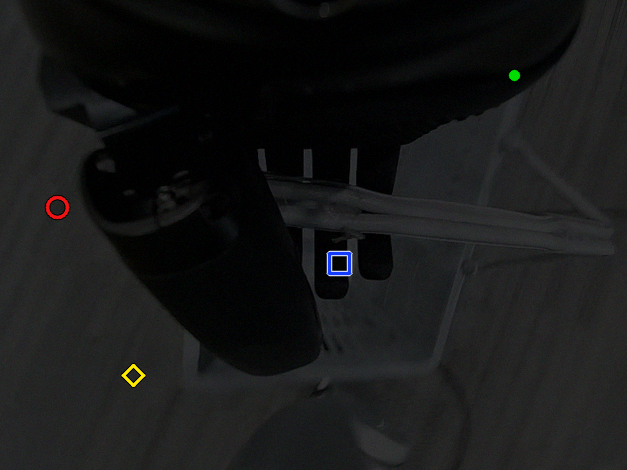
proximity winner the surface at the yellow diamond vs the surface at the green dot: the surface at the green dot
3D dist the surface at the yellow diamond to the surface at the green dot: 76.9 centimeters
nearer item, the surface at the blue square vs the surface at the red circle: the surface at the blue square
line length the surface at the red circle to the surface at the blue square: 75.1 centimeters
